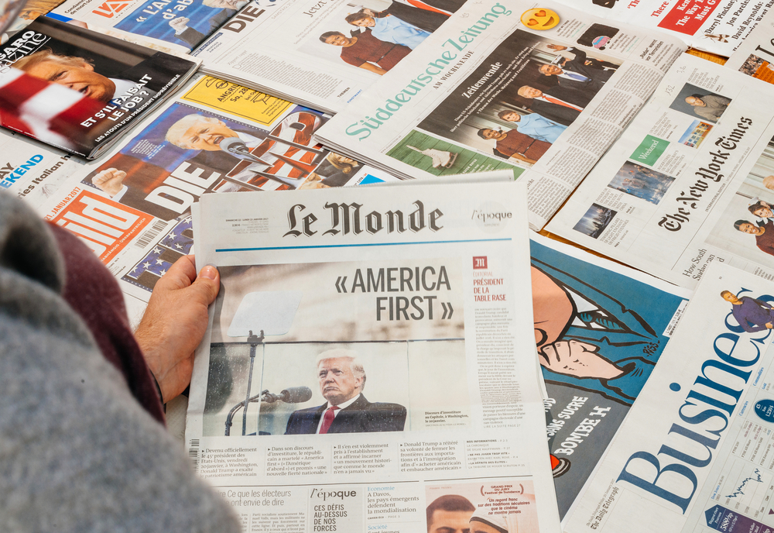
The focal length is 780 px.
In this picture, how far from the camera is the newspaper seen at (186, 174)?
99.9 centimetres
